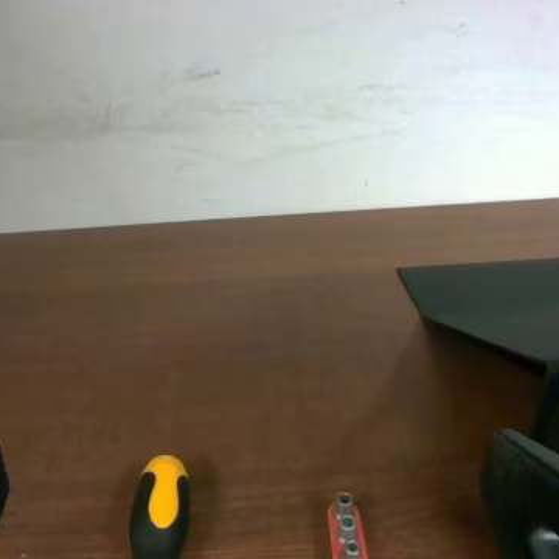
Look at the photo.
What is the fingertip distance to the screwdriver? Use cm.
17

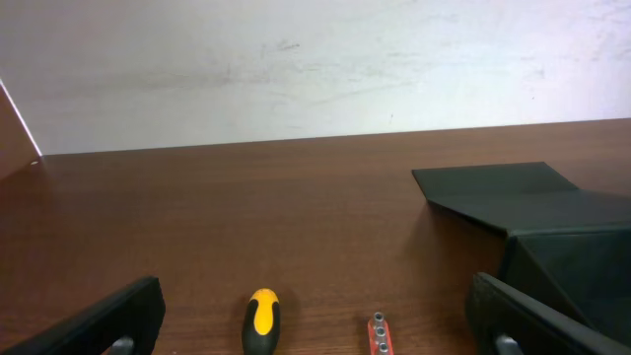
What is the fingertip distance to the screwdriver? Use cm.
17

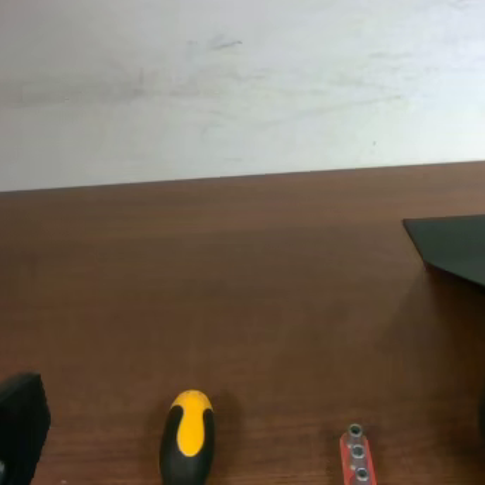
What is the fingertip distance to the screwdriver? Use cm.
17

